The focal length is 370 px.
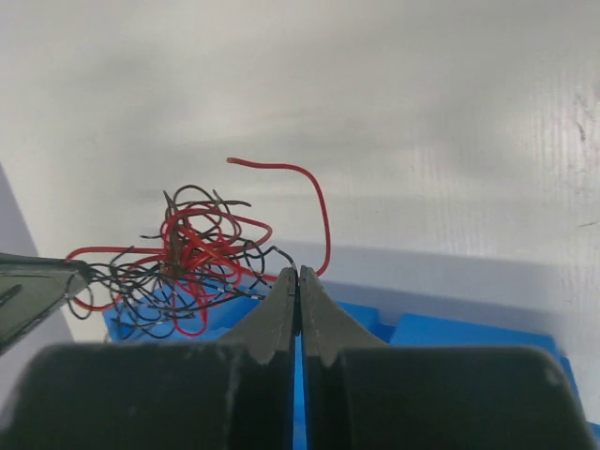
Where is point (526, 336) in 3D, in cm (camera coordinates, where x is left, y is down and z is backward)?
(-19.4, 9.1, -31.2)

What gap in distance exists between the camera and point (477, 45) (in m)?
0.260

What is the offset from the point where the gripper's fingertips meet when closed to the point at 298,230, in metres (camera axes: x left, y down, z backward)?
(0.001, -0.017, -0.239)

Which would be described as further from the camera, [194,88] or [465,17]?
[194,88]

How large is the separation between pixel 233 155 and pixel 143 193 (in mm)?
165

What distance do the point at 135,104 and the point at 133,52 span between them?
0.057m

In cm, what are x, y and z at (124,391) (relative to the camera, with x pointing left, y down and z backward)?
(1.5, 1.4, -3.1)

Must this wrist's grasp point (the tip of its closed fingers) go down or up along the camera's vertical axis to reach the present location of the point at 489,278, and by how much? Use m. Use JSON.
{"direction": "down", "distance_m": 0.025}

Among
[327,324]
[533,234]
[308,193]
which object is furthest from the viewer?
[308,193]

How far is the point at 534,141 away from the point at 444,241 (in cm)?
10.4

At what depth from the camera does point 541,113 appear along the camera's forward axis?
0.257 metres

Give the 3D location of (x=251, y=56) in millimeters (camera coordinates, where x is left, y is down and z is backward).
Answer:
(46, -163, -343)

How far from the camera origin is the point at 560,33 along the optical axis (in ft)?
0.781

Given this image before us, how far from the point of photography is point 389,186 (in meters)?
0.326

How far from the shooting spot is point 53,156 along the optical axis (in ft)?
1.790

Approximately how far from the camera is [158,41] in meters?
0.385

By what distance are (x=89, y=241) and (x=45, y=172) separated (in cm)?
12.8

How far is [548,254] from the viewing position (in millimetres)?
287

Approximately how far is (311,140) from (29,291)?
9.72 inches

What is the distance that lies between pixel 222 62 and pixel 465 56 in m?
0.222

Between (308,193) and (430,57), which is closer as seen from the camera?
(430,57)

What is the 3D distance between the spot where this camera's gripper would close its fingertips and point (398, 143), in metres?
0.202

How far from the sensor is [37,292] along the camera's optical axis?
216mm

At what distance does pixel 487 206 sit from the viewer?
29.5 cm

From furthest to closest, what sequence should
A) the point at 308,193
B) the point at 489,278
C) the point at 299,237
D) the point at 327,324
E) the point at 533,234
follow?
the point at 299,237, the point at 308,193, the point at 489,278, the point at 533,234, the point at 327,324

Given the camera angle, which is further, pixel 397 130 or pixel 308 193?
pixel 308 193

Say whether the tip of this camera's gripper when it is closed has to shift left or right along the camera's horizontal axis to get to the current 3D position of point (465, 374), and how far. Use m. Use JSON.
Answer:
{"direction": "right", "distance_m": 0.016}
